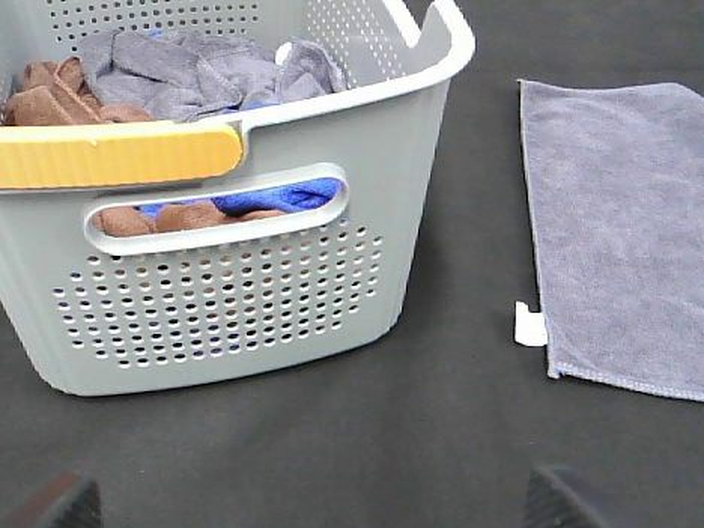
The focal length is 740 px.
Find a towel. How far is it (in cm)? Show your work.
Position in the image: (184, 75)
Edges: (86, 75), (343, 75)
Apparent size = 343 − 86 = 257 px
Physical size ≈ 18.8 cm
Depth = focal length × physical size ÷ apparent size = 740 × 18.8 ÷ 257 = 54.1 cm
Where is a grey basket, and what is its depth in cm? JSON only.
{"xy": [214, 304], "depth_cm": 39.0}
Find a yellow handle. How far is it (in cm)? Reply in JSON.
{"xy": [130, 154], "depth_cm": 29.7}
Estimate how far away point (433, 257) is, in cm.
52.6
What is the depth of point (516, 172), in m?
0.59
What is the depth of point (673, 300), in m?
0.50
